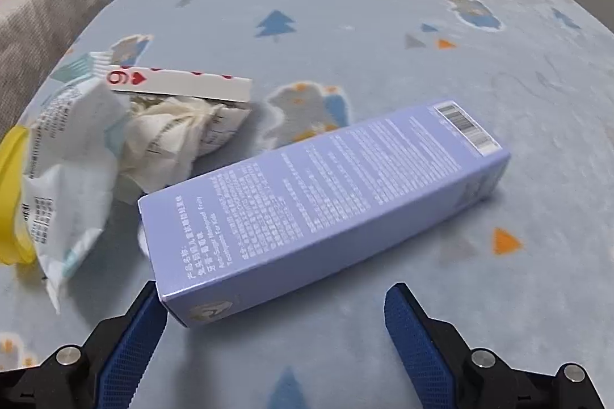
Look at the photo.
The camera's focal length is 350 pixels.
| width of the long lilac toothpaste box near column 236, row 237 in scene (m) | 0.051 |
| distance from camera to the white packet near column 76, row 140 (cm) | 12.2 |
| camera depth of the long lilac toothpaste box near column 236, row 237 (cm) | 11.0 |
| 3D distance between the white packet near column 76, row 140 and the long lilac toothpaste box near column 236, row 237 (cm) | 7.7 |
